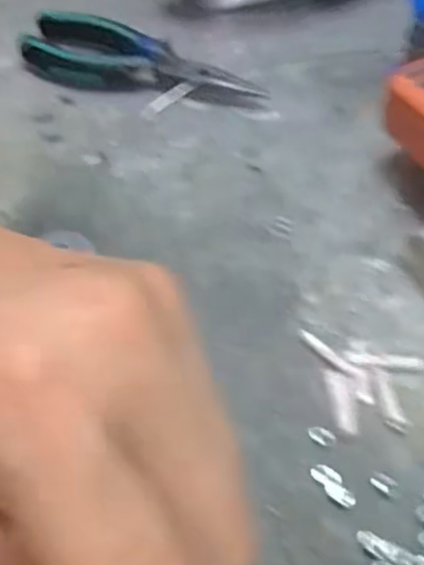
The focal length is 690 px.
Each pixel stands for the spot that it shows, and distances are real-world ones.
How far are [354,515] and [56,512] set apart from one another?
192 millimetres

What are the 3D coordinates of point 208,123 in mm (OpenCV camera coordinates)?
(-2, -94, 399)

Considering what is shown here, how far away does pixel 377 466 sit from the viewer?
0.284 m

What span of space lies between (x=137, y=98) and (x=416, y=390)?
0.761 feet

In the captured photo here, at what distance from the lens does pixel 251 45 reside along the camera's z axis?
0.442 m

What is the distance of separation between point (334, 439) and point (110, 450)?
0.192 m

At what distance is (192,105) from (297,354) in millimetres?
176

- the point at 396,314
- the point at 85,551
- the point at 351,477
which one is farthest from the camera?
the point at 396,314

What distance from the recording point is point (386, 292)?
0.335 m

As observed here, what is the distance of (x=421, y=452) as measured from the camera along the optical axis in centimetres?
28.8

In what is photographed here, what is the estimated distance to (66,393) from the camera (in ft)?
0.357

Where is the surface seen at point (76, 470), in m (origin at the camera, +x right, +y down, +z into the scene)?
(-0.021, 0.028, 0.107)

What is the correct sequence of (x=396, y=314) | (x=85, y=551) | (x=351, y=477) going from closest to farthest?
1. (x=85, y=551)
2. (x=351, y=477)
3. (x=396, y=314)

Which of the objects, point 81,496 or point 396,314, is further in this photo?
point 396,314

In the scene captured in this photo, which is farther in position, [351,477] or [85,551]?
[351,477]

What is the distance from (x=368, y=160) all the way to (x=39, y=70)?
21.1 cm

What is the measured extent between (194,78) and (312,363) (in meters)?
0.194

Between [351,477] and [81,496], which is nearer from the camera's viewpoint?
[81,496]

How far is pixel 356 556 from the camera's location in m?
0.264

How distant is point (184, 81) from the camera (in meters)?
0.403

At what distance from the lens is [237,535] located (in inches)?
4.95

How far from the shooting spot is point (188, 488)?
120 millimetres

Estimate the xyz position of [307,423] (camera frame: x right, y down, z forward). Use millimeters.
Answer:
(39, 57, 291)
